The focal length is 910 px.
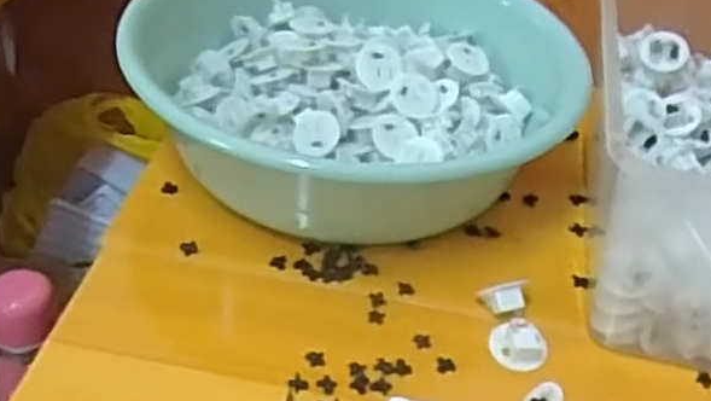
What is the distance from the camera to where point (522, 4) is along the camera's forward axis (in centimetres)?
62.4

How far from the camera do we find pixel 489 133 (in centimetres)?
61.6

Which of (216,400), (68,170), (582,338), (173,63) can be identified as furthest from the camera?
(68,170)

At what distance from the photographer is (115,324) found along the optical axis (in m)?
0.508

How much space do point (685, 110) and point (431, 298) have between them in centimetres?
22.2

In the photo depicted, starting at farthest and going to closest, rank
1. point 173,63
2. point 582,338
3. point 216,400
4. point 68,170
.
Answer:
point 68,170
point 173,63
point 582,338
point 216,400

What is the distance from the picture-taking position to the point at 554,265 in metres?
0.577

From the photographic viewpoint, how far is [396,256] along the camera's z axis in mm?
565

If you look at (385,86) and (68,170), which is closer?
(385,86)

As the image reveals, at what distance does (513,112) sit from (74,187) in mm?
612

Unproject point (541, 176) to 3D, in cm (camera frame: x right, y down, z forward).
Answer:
(13.0, -1.6, 63.3)

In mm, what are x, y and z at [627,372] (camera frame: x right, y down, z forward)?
(153, 97, 515)

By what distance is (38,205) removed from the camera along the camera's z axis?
108.0cm

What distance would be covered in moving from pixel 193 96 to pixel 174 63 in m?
0.025

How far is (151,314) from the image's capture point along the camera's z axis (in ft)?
1.695

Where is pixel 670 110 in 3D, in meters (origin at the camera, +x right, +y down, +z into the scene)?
(0.213, -0.061, 0.612)

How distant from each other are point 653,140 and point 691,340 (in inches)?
5.59

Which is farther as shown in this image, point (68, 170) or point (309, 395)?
point (68, 170)

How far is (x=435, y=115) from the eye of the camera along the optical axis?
608mm

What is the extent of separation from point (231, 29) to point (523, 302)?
29.9cm

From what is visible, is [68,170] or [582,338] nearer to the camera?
[582,338]

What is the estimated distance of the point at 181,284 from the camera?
1.757 feet

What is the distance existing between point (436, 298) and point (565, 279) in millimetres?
86
